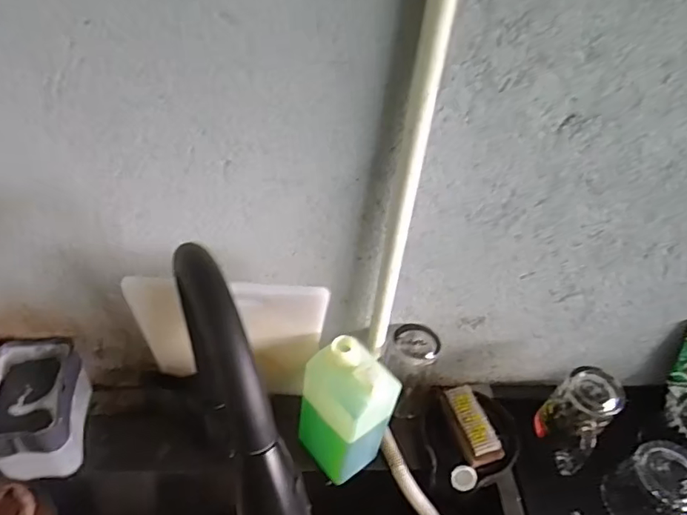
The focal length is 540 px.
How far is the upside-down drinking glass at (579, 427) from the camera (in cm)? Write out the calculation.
Edge pixels: (620, 384), (558, 473)
True size ~ 13.7 cm
Size in the image = sqrt((620 - 558)**2 + (473 - 384)**2) = 108 px
Distance = focal length * true size / size in the image = 540 * 13.7 / 108 = 68.5 cm
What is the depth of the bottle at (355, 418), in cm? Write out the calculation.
Edge pixels: (303, 447), (385, 366)
True size ~ 13.3 cm
Size in the image = sqrt((385 - 303)**2 + (447 - 366)**2) = 115 px
Distance = focal length * true size / size in the image = 540 * 13.3 / 115 = 62.5 cm
